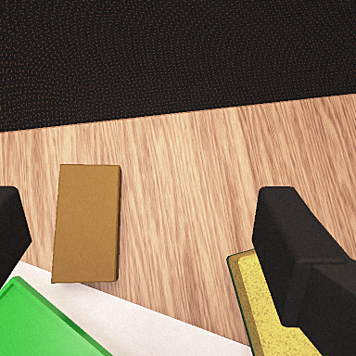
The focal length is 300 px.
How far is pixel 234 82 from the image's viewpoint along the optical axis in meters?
1.224

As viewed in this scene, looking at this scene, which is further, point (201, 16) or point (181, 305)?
point (201, 16)

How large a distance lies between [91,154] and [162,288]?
0.375 feet

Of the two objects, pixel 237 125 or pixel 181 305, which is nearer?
pixel 181 305

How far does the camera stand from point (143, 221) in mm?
227

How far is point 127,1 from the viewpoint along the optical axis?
1255 millimetres

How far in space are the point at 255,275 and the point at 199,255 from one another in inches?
1.90

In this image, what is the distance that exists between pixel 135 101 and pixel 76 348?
105.1 centimetres

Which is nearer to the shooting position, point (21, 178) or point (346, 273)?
point (346, 273)

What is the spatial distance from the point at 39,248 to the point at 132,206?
0.071 m

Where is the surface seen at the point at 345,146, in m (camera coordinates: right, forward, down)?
(0.143, 0.256, -0.027)

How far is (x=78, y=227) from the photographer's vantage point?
0.197 m

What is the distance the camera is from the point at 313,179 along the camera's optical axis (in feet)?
0.810

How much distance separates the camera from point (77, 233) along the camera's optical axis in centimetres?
19.7

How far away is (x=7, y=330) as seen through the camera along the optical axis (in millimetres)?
198

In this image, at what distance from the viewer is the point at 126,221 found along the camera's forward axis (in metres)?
0.225

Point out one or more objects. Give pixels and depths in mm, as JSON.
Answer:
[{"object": "block", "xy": [87, 224], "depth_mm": 198}]

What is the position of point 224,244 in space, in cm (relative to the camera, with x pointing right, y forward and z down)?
(3.6, 22.9, 5.1)
